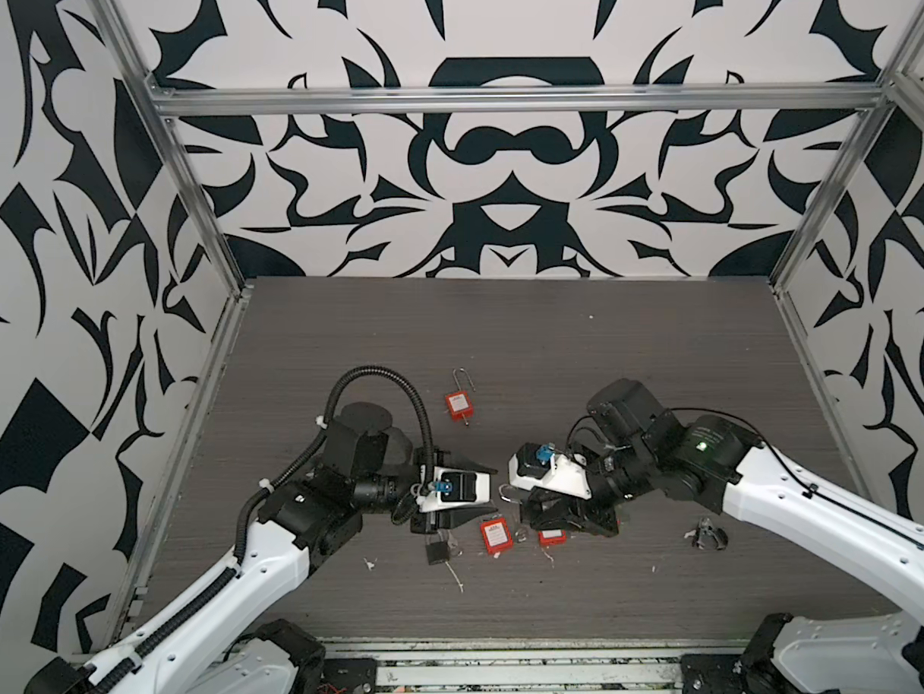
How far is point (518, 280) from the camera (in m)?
1.273
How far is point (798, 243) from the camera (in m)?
1.185
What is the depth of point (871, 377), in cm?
101.2
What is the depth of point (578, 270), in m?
1.285
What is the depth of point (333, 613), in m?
0.822
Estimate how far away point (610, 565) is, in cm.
86.2
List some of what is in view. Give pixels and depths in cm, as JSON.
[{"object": "bunch of keys", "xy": [704, 530], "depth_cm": 88.5}]
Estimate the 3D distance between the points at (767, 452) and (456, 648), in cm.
52.2
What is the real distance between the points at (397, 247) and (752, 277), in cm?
78.8
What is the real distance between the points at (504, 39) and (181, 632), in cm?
88.1
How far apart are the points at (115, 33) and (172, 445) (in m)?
0.677
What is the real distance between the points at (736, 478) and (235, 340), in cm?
97.3
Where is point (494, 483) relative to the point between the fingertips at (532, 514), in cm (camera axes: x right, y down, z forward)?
-5.0, -6.4, -10.3
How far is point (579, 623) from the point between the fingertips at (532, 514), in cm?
21.1
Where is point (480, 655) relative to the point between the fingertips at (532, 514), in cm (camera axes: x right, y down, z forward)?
-6.6, 21.0, 5.7
